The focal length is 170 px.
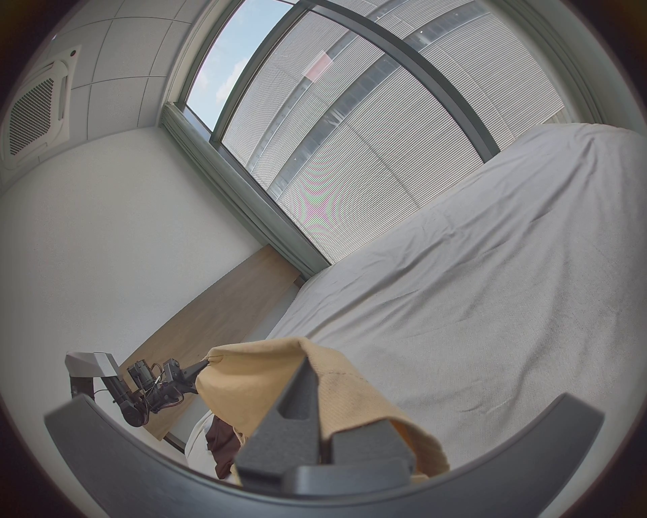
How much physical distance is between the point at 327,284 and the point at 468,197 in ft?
2.704

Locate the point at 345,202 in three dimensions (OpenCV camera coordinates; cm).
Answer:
(16.1, -40.1, 119.6)

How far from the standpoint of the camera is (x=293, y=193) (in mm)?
1323

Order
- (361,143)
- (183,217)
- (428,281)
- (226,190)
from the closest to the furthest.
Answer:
1. (428,281)
2. (361,143)
3. (183,217)
4. (226,190)

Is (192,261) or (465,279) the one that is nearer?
(465,279)

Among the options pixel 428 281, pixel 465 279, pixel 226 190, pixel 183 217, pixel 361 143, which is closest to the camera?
pixel 465 279

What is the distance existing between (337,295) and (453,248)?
50.8 centimetres

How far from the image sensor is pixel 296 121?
3.382 ft

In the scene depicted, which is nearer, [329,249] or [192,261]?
[192,261]

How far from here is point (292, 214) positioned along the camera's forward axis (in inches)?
55.89

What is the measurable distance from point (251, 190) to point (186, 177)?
74.6 cm

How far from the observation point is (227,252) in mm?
1287

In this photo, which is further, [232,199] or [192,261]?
[232,199]

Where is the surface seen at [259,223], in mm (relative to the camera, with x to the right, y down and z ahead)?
(-525, -297, 1376)

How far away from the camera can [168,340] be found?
2.277 feet

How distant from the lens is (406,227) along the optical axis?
2.693 ft

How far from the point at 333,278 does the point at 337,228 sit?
0.442 meters

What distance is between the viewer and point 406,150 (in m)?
0.886

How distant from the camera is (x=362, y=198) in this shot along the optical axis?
1.136 meters

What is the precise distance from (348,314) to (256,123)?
1.526 meters

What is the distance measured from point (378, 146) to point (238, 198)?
1130 mm

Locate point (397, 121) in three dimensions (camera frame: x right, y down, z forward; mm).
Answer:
(437, -812, 821)

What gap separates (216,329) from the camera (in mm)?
896
